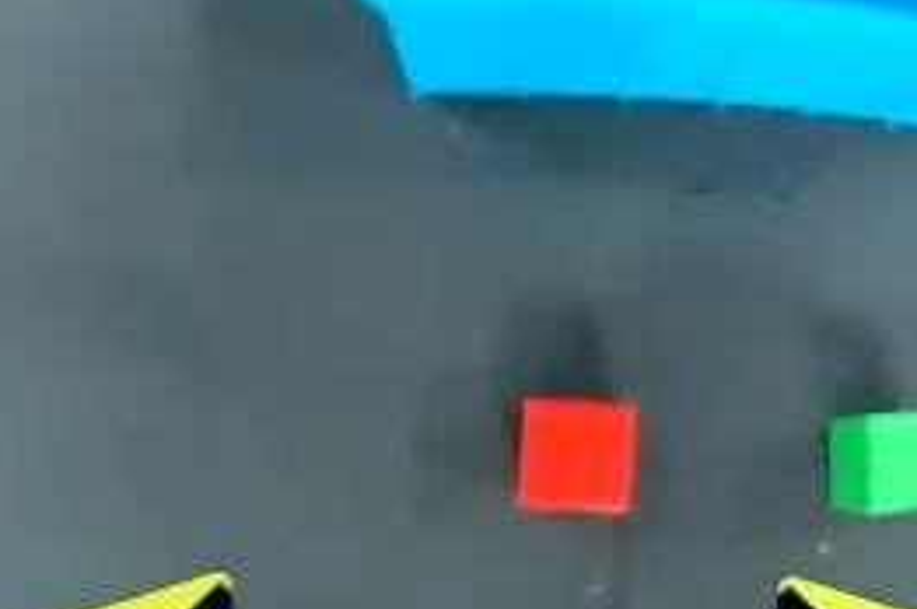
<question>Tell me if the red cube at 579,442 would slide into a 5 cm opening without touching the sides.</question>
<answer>Yep.</answer>
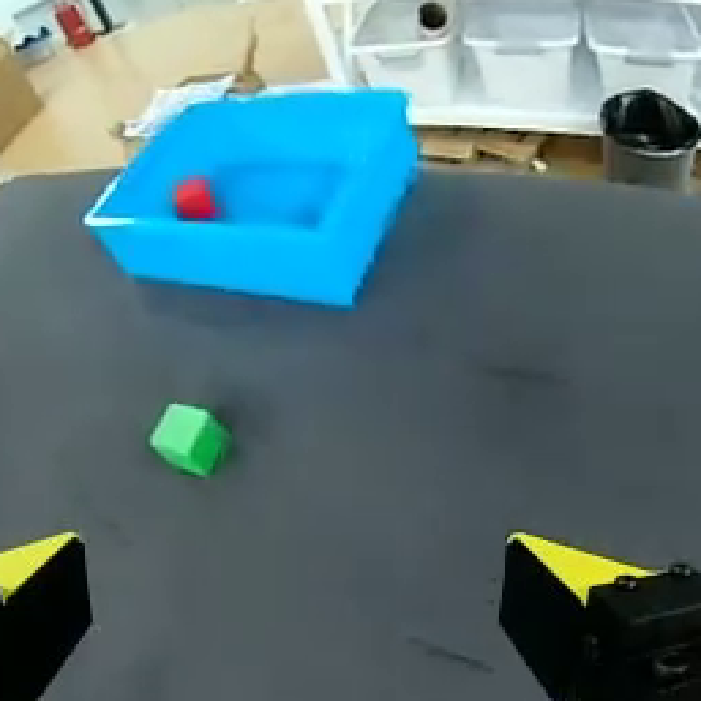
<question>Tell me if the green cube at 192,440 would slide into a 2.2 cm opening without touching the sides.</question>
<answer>Nope.</answer>
